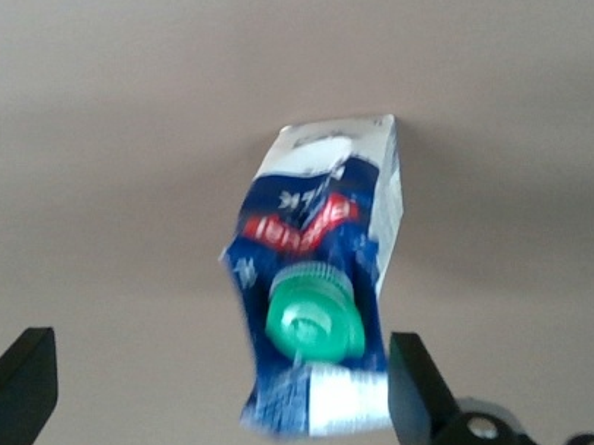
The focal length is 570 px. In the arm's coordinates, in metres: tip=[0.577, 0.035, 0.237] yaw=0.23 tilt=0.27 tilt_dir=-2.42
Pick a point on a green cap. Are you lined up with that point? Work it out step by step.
Green cap: pixel (312, 324)
Spot straight below the gripper: (263, 274)
Error right in the image ≈ 0.020 m
Error up in the image ≈ -0.011 m
Image right, in the arm's axes = (cos(yaw), sin(yaw)) = (cos(0.23), sin(0.23)) = (0.974, 0.228)
Image up, in the arm's axes = (-sin(yaw), cos(yaw)) = (-0.228, 0.974)
Move = error right × image right + error up × image up = 0.020 × (0.974, 0.228) + (-0.011) × (-0.228, 0.974) = (0.022, -0.006) m
Target = tip + move = (0.577, 0.035) + (0.022, -0.006) = (0.599, 0.029) m
Distance to move = √(0.022² + (-0.006)²) = 0.023 m
Lined up (within 0.02 m)? 0.023 ≥ 0.02, so no
